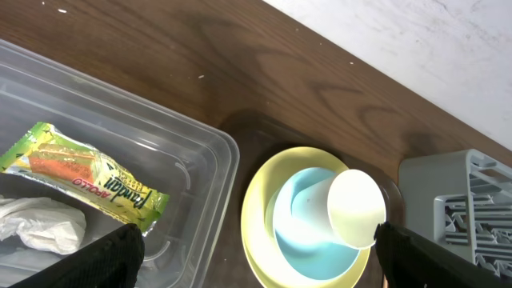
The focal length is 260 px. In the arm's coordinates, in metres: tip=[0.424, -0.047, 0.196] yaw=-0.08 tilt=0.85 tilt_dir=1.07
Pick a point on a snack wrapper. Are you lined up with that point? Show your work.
Snack wrapper: at (85, 173)
Spot straight below the gripper: (176, 227)
Offset right in the image ≈ -0.086 m
Offset up in the image ≈ 0.045 m
Image right, in the arm's axes = (cos(yaw), sin(yaw)) = (cos(-0.08), sin(-0.08)) = (0.997, -0.080)
Image up, in the arm's axes = (-sin(yaw), cos(yaw)) = (0.080, 0.997)
Move = offset right × image right + offset up × image up = -0.086 × (0.997, -0.080) + 0.045 × (0.080, 0.997) = (-0.082, 0.052) m
Target = tip + move = (0.424, -0.047) + (-0.082, 0.052) = (0.342, 0.005) m
Length of the move = √((-0.082)² + 0.052²) = 0.097 m
Lined up (within 0.02 m)? 0.097 ≥ 0.02, so no
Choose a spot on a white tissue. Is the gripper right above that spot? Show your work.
White tissue: at (40, 226)
Spot straight below the gripper: (176, 227)
Offset right in the image ≈ -0.105 m
Offset up in the image ≈ 0.001 m
Image right, in the arm's axes = (cos(yaw), sin(yaw)) = (cos(-0.08), sin(-0.08)) = (0.997, -0.080)
Image up, in the arm's axes = (-sin(yaw), cos(yaw)) = (0.080, 0.997)
Move = offset right × image right + offset up × image up = -0.105 × (0.997, -0.080) + 0.001 × (0.080, 0.997) = (-0.105, 0.009) m
Target = tip + move = (0.424, -0.047) + (-0.105, 0.009) = (0.319, -0.038) m
Length of the move = √((-0.105)² + 0.009²) = 0.105 m
Lined up (within 0.02 m)? 0.105 ≥ 0.02, so no
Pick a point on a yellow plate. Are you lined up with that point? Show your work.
Yellow plate: at (261, 199)
Spot straight below the gripper: (176, 227)
Offset right in the image ≈ 0.094 m
Offset up in the image ≈ 0.032 m
Image right, in the arm's axes = (cos(yaw), sin(yaw)) = (cos(-0.08), sin(-0.08)) = (0.997, -0.080)
Image up, in the arm's axes = (-sin(yaw), cos(yaw)) = (0.080, 0.997)
Move = offset right × image right + offset up × image up = 0.094 × (0.997, -0.080) + 0.032 × (0.080, 0.997) = (0.096, 0.024) m
Target = tip + move = (0.424, -0.047) + (0.096, 0.024) = (0.520, -0.023) m
Length of the move = √(0.096² + 0.024²) = 0.099 m
Lined up (within 0.02 m)? 0.099 ≥ 0.02, so no
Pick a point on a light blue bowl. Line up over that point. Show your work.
Light blue bowl: at (308, 232)
Spot straight below the gripper: (176, 227)
Offset right in the image ≈ 0.133 m
Offset up in the image ≈ -0.005 m
Image right, in the arm's axes = (cos(yaw), sin(yaw)) = (cos(-0.08), sin(-0.08)) = (0.997, -0.080)
Image up, in the arm's axes = (-sin(yaw), cos(yaw)) = (0.080, 0.997)
Move = offset right × image right + offset up × image up = 0.133 × (0.997, -0.080) + (-0.005) × (0.080, 0.997) = (0.132, -0.016) m
Target = tip + move = (0.424, -0.047) + (0.132, -0.016) = (0.556, -0.063) m
Length of the move = √(0.132² + (-0.016)²) = 0.133 m
Lined up already (within 0.02 m)? 0.133 ≥ 0.02, so no
